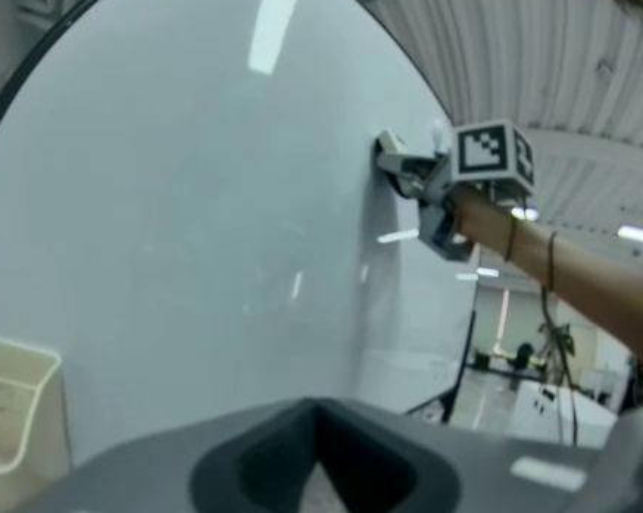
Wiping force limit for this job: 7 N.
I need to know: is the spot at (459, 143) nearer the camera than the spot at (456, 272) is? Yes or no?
Yes.
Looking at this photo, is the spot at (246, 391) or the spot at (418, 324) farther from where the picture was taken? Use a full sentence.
Between the spot at (418, 324) and the spot at (246, 391), the one that lies farther from the camera is the spot at (418, 324).
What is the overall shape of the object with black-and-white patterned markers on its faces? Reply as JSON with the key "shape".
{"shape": "cube"}
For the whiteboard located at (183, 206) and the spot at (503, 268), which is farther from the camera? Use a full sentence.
Of the pair the whiteboard located at (183, 206) and the spot at (503, 268), the one farther out is the spot at (503, 268).
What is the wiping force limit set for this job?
7 N
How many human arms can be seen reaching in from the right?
One
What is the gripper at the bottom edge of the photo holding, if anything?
Nothing visible
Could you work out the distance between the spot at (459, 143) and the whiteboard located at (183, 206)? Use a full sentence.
Measured point to point, the spot at (459, 143) and the whiteboard located at (183, 206) are 27.7 cm apart.
